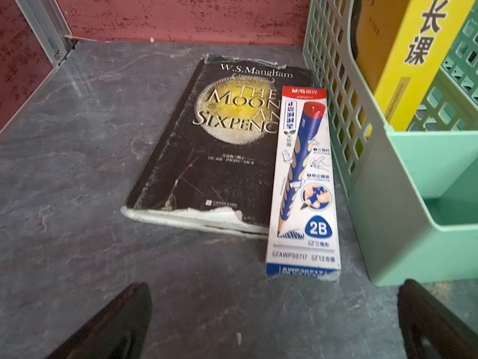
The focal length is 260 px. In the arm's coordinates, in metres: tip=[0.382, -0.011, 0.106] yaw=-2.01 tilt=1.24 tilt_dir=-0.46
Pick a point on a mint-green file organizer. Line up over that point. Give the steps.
Mint-green file organizer: at (464, 198)
Going straight down, the gripper lands at: (261, 344)
Error right in the picture ~ 0.155 m
Error up in the picture ~ 0.083 m
Picture right, in the arm's axes = (cos(yaw), sin(yaw)) = (cos(-2.01), sin(-2.01)) = (-0.425, -0.905)
Picture up, in the arm's axes = (-sin(yaw), cos(yaw)) = (0.905, -0.425)
Move = error right * picture right + error up * picture up = 0.155 * (-0.425, -0.905) + 0.083 * (0.905, -0.425) = (0.009, -0.176) m
Target = tip + move = (0.382, -0.011) + (0.009, -0.176) = (0.391, -0.187) m
Distance to move = sqrt(0.009**2 + (-0.176)**2) = 0.176 m
Lined up to begin with (within 0.02 m)? 0.176 >= 0.02, so no
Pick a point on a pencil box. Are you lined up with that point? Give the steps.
Pencil box: at (304, 179)
Going straight down, the gripper lands at: (261, 344)
Error right in the picture ~ 0.030 m
Error up in the picture ~ 0.095 m
Picture right, in the arm's axes = (cos(yaw), sin(yaw)) = (cos(-2.01), sin(-2.01)) = (-0.425, -0.905)
Picture up, in the arm's axes = (-sin(yaw), cos(yaw)) = (0.905, -0.425)
Move = error right * picture right + error up * picture up = 0.030 * (-0.425, -0.905) + 0.095 * (0.905, -0.425) = (0.073, -0.068) m
Target = tip + move = (0.382, -0.011) + (0.073, -0.068) = (0.455, -0.079) m
Distance to move = sqrt(0.073**2 + (-0.068)**2) = 0.100 m
Lined up (within 0.02 m)? 0.100 >= 0.02, so no
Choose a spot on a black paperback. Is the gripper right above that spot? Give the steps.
Black paperback: at (211, 150)
Going straight down, the gripper lands at: (261, 344)
Error right in the picture ~ -0.052 m
Error up in the picture ~ 0.137 m
Picture right, in the arm's axes = (cos(yaw), sin(yaw)) = (cos(-2.01), sin(-2.01)) = (-0.425, -0.905)
Picture up, in the arm's axes = (-sin(yaw), cos(yaw)) = (0.905, -0.425)
Move = error right * picture right + error up * picture up = -0.052 * (-0.425, -0.905) + 0.137 * (0.905, -0.425) = (0.146, -0.011) m
Target = tip + move = (0.382, -0.011) + (0.146, -0.011) = (0.528, -0.022) m
Distance to move = sqrt(0.146**2 + (-0.011)**2) = 0.146 m
Lined up (within 0.02 m)? 0.146 >= 0.02, so no
